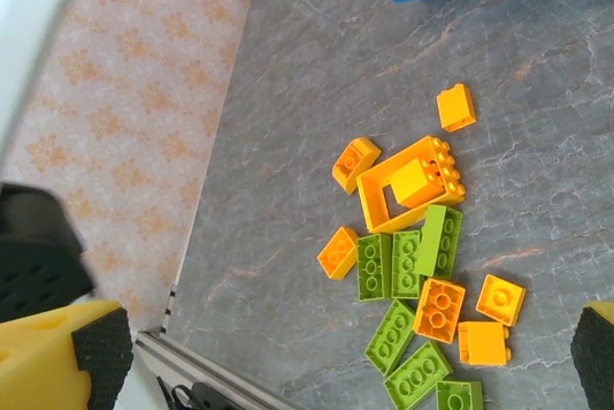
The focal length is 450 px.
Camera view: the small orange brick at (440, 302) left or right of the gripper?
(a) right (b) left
(a)
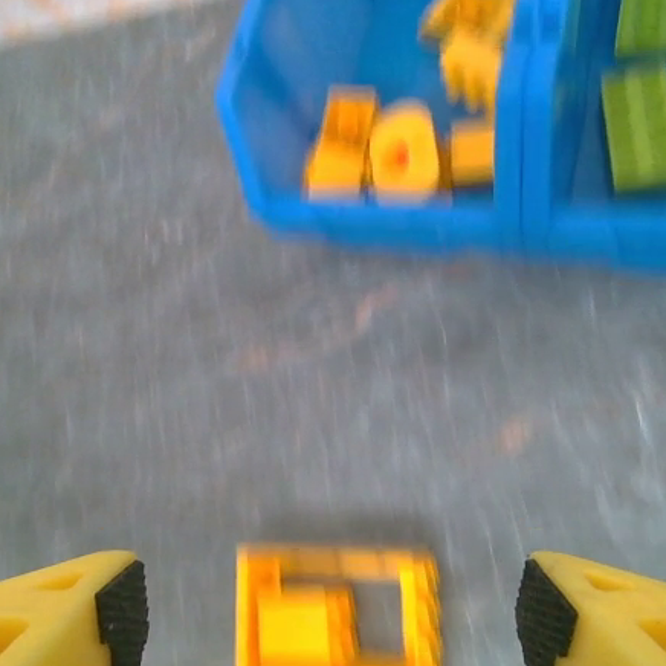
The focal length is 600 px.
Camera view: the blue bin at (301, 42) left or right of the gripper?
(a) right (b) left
(b)
